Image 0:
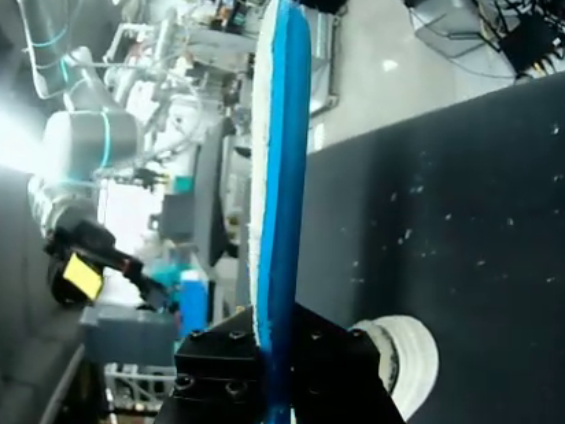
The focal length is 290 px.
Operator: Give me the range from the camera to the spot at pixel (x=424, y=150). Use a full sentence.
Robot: Relative to the camera, the spot at pixel (x=424, y=150) sits at a depth of 218mm.
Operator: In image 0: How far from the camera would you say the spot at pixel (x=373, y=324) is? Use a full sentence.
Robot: The spot at pixel (x=373, y=324) sits 196mm from the camera.
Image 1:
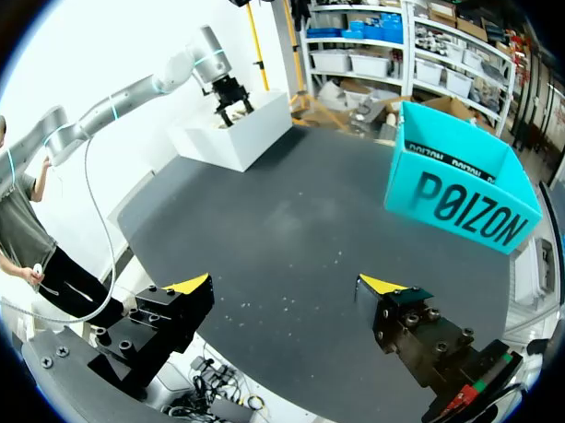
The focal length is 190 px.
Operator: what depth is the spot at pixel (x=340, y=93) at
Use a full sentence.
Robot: In this image, the depth of the spot at pixel (x=340, y=93) is roughly 2093mm.
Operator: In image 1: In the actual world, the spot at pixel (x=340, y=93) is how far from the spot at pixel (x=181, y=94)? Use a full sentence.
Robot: Measured in 3D, the distance from the spot at pixel (x=340, y=93) to the spot at pixel (x=181, y=94) is 1880mm.
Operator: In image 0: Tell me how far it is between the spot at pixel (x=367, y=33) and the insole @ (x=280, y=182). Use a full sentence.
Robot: A straight line from the spot at pixel (x=367, y=33) to the insole @ (x=280, y=182) would be 1818mm long.
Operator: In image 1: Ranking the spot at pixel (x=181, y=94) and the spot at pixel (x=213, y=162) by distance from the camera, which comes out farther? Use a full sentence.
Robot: Between the spot at pixel (x=213, y=162) and the spot at pixel (x=181, y=94), the one that lies farther from the camera is the spot at pixel (x=181, y=94).
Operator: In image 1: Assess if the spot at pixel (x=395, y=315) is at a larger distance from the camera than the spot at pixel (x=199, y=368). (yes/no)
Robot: no
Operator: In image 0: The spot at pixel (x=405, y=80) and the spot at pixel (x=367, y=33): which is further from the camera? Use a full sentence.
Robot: Between the spot at pixel (x=405, y=80) and the spot at pixel (x=367, y=33), the object deeper in the scene is the spot at pixel (x=367, y=33).
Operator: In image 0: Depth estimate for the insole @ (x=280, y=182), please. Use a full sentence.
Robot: The picture puts the insole @ (x=280, y=182) at a depth of 73mm.
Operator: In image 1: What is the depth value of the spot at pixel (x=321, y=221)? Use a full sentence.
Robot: The z-distance from the camera to the spot at pixel (x=321, y=221) is 396mm.
